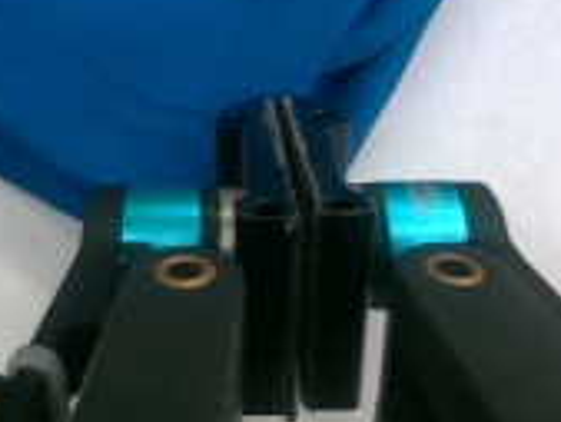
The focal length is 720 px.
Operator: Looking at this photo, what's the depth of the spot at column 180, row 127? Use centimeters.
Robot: 14.1 cm.
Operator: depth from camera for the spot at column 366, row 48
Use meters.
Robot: 0.150 m.
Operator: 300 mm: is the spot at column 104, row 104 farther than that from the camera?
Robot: No.
